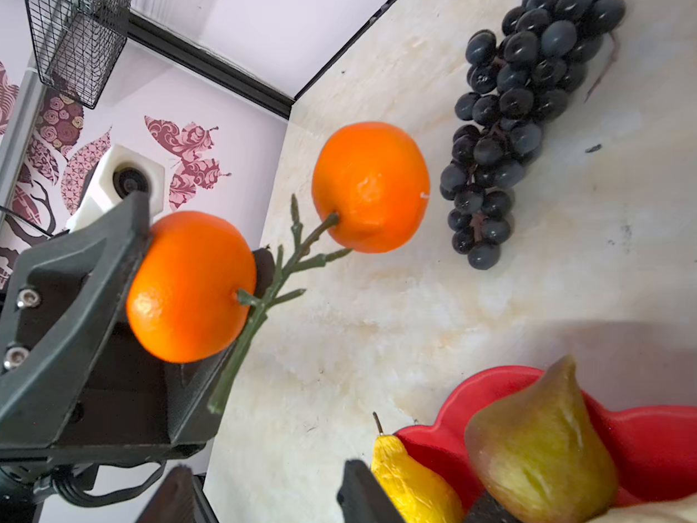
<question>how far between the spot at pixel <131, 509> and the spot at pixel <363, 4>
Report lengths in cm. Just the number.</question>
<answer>87.9</answer>
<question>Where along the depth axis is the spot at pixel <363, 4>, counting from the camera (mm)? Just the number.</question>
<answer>587</answer>
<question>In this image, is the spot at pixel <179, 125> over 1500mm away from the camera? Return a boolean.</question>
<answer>False</answer>
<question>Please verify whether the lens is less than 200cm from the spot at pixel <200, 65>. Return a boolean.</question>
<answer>True</answer>
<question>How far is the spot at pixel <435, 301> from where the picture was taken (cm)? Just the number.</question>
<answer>32.7</answer>
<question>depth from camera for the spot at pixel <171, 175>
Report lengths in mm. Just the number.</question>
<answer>669</answer>
